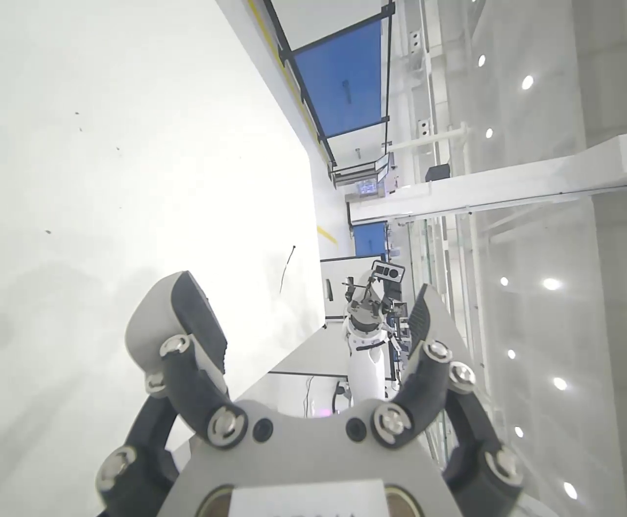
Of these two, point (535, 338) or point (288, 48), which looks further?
point (535, 338)

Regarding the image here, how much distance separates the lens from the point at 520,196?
9.937 ft

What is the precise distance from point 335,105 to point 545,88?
119.03 inches

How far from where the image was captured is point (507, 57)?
11.080ft

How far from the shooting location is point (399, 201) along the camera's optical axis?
12.393ft

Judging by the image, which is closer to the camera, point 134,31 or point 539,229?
point 134,31

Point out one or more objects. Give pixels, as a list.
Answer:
- zip tie (286, 268)

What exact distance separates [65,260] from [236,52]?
1.328 feet

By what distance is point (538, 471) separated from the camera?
3159mm

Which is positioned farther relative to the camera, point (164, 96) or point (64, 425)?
point (164, 96)

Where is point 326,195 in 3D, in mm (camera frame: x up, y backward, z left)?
(1109, -3133, -256)

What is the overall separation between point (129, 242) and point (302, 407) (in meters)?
2.273

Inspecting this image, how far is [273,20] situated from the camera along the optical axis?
173.7 cm

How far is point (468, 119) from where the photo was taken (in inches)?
171.95

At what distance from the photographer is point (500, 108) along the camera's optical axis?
3.627m

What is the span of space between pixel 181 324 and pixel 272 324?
1.084ft

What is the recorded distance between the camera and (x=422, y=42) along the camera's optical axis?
406.1 centimetres

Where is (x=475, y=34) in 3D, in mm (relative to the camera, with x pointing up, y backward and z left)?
(4547, -3984, -3160)
